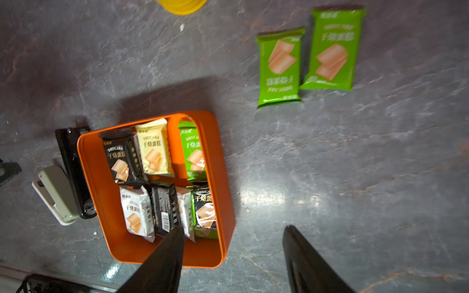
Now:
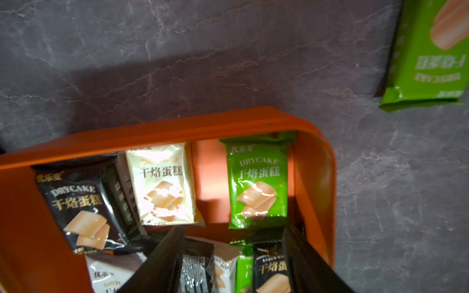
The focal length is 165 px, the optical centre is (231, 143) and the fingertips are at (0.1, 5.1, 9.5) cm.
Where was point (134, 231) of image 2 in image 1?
[140, 174]
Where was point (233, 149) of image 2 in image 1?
[182, 131]
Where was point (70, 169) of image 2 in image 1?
[115, 139]
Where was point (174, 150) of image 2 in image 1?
[157, 132]
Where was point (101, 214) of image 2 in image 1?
[125, 161]
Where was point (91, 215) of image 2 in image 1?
[121, 162]
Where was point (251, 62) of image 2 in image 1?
[193, 88]
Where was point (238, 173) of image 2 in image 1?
[185, 144]
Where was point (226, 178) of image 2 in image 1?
[182, 149]
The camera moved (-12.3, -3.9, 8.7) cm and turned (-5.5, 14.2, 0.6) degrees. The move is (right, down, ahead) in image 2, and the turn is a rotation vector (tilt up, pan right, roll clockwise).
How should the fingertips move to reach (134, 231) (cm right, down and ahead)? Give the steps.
In image 1: (140, 174)
Lens distortion: small
Without the rotation = (140, 174) rotated by (5.5, -14.2, -0.6) degrees = (79, 164)
Parallax in y = 164 - 231 = -67 px
Pixels from centre = 164 - 143 = 21 px
Depth = (focal length * move down - pixels from centre * move ahead) / parallax = (165 * (-3.9) - 21 * 8.7) / (-67) = (-643.5 - 182.7) / (-67) = -826.2 / (-67) = 12.3 cm
Right of the camera ≈ -7.2 cm
Down from the camera ≈ 6.2 cm
From the fingertips = (right, down, depth) - fingertips = (-7.2, 6.2, 12.3) - (0.1, 5.1, 9.5) = (-7.3, 1.1, 2.8) cm
Between the fingers? no
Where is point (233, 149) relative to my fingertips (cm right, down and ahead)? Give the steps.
In image 1: (182, 131)
Lens distortion: small
Without the rotation = (182, 131) rotated by (5.5, -14.2, -0.6) degrees = (132, 113)
Parallax in x = 132 - 233 = -101 px
Pixels from centre = 132 - 231 = -99 px
Depth = (focal length * move right - pixels from centre * move ahead) / parallax = (165 * (-12.3) - (-99) * 8.7) / (-101) = (-2029.5 - (-861.3)) / (-101) = -1168.2 / (-101) = 11.6 cm
Right of the camera = (x - centre x) * depth / focal length = (233 - 231) * 11.6 / 165 = 0.1 cm
Down from the camera = (y - centre y) * depth / focal length = (149 - 143) * 11.6 / 165 = 0.4 cm
From the fingertips = (right, down, depth) - fingertips = (0.1, 0.4, 11.6) - (0.1, 5.1, 9.5) = (0.0, -4.7, 2.1) cm
Between the fingers? no
